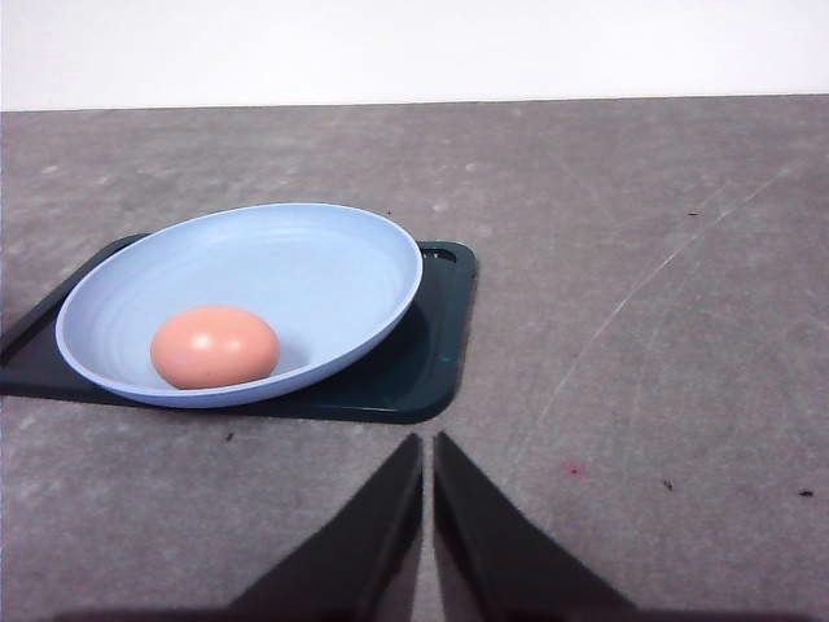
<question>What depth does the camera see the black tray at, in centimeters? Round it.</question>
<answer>approximately 30cm</answer>
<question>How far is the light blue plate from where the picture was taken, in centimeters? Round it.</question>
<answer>approximately 37cm</answer>
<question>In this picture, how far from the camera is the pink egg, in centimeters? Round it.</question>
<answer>approximately 27cm</answer>
